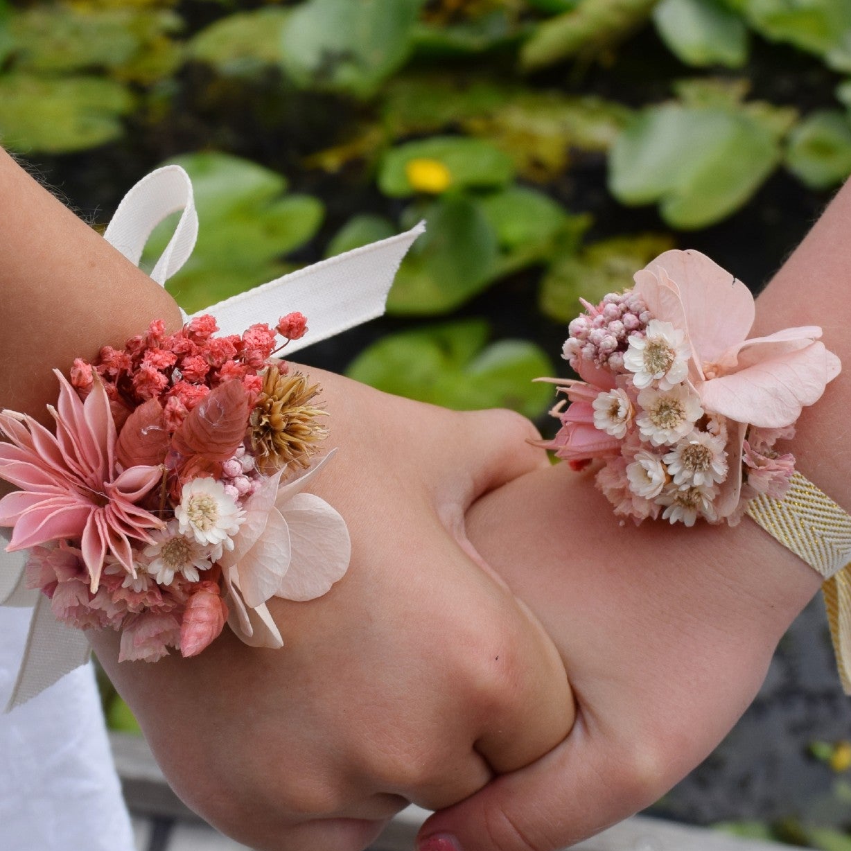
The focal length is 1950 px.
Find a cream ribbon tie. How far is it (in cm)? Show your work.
Location: (296, 290)
Opposite edges: (10, 705), (417, 223)
Span in pixels = sqrt((417 - 10)^2 + (705 - 223)^2) = 631 px
Real span: about 11.9 cm
Depth = focal length * real span / span in pixels = 1950 * 11.9 / 631 = 36.8 cm
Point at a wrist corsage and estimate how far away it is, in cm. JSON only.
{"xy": [726, 446], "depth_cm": 35.9}
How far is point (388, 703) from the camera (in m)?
0.353
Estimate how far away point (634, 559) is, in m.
0.380
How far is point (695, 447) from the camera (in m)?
0.357
